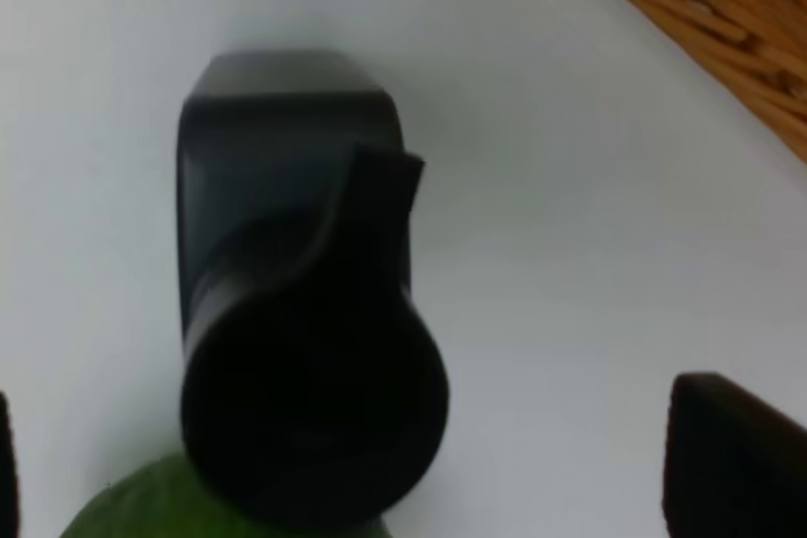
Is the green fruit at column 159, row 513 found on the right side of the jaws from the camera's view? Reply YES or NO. NO.
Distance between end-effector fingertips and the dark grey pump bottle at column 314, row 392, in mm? 7 mm.
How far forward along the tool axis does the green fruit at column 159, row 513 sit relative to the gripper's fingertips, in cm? 7.8 cm.
